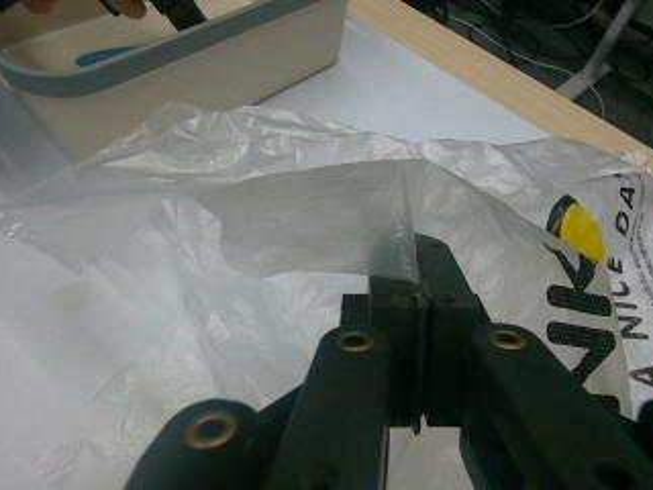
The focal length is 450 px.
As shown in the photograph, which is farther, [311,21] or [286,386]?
[311,21]

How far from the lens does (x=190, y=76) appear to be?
0.979ft

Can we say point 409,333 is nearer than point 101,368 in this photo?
Yes

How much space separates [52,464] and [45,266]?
115 millimetres

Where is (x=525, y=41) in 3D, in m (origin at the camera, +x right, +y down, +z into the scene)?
(0.759, -0.776, 1.623)

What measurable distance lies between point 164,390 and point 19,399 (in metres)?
0.071

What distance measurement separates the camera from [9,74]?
0.244m

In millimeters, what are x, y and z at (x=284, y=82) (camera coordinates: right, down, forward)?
(-34, -136, 374)

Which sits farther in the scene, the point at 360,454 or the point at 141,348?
the point at 141,348

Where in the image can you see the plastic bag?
(341, 205)

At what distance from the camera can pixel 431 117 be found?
379mm

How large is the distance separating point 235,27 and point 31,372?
9.23 inches

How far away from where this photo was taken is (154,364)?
0.820ft

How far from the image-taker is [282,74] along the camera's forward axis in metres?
0.365

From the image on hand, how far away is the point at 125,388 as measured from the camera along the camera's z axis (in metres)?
0.243

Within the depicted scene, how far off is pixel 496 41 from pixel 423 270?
1.806m

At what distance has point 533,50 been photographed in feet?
5.228

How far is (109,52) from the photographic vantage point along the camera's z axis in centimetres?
38.7
